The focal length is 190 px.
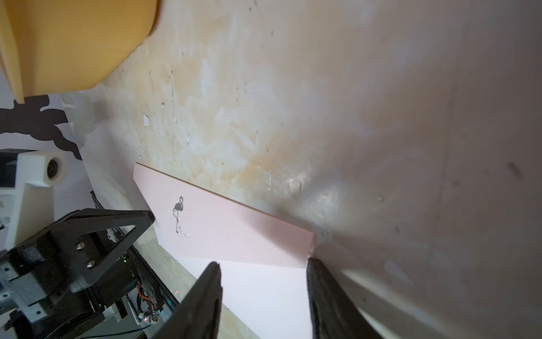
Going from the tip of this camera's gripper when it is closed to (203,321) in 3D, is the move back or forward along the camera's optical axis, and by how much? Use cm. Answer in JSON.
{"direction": "back", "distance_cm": 3.1}

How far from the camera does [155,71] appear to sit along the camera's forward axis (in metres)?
0.138

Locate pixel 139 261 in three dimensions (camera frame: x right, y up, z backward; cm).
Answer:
(-24.2, -17.8, -36.9)

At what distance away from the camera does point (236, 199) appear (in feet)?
0.397

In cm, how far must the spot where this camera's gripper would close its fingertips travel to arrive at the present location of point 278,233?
1.9

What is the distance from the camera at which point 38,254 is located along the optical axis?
17.3cm

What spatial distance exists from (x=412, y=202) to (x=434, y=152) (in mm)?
17

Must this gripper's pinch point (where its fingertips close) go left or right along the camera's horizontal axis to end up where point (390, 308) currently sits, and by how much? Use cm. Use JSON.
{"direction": "right", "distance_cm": 5.1}

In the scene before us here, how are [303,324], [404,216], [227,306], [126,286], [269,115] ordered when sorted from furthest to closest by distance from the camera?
1. [126,286]
2. [227,306]
3. [303,324]
4. [269,115]
5. [404,216]

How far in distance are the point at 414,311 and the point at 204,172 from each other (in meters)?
0.127

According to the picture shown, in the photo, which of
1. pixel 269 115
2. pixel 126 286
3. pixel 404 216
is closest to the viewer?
pixel 404 216

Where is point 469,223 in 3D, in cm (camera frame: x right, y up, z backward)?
(6.0, -1.6, -5.5)

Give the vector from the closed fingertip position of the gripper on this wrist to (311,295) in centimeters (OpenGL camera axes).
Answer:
(2.1, -0.6, 0.8)

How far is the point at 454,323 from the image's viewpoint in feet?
0.212

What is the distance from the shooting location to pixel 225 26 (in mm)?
89

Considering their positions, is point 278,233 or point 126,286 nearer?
point 278,233

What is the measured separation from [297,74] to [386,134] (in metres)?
0.038

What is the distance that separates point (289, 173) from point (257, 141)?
0.022 m

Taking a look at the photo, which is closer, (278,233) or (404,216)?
(404,216)

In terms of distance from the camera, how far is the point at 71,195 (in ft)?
1.757

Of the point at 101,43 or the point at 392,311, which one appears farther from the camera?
the point at 101,43

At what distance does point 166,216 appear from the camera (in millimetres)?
212

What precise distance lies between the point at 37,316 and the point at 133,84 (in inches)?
8.58

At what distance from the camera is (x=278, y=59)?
0.077 m

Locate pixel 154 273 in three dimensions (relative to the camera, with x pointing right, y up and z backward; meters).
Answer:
(-0.194, -0.182, -0.335)

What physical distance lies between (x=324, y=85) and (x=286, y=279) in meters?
0.101

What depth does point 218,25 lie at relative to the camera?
0.298ft
